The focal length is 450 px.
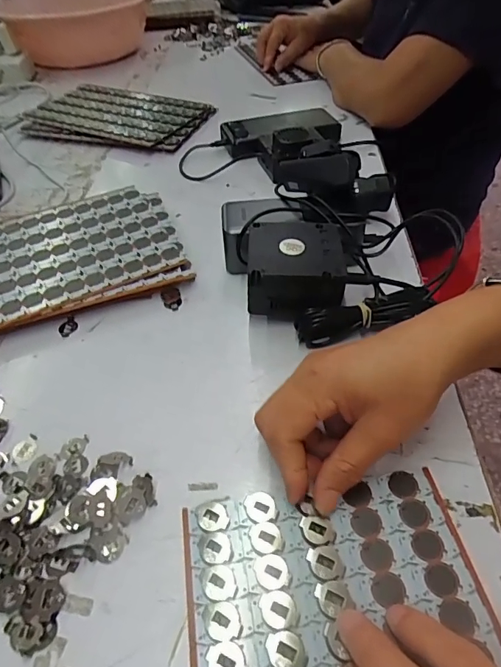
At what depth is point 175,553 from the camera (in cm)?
26.0

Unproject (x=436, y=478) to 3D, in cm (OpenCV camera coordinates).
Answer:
(11.9, 9.2, 28.5)

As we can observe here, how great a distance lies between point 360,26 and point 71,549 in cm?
100.5

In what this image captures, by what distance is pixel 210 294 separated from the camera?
1.353 feet

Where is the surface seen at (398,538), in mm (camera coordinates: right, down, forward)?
(86, 119, 259)

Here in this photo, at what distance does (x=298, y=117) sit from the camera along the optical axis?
62.6 centimetres

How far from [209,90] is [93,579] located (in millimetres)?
794

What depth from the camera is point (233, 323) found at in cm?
38.5

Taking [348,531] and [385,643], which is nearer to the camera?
[385,643]

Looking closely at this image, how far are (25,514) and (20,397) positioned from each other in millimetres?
99

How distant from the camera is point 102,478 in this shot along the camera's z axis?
0.942 feet

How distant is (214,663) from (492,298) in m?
0.254

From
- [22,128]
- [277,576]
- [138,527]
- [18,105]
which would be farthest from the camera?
[18,105]

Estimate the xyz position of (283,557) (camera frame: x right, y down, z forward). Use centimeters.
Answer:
(1.9, 12.7, 25.2)

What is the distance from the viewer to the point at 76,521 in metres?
0.268

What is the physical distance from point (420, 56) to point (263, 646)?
2.139 feet

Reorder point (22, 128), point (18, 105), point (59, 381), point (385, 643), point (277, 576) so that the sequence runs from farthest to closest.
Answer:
point (18, 105) > point (22, 128) > point (59, 381) > point (277, 576) > point (385, 643)

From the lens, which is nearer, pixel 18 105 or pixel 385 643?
pixel 385 643

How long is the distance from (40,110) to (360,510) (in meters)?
0.747

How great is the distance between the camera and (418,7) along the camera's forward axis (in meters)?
0.661

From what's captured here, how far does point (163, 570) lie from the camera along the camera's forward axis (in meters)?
0.255

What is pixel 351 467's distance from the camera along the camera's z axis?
25.6 cm

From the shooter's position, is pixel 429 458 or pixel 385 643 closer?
pixel 385 643
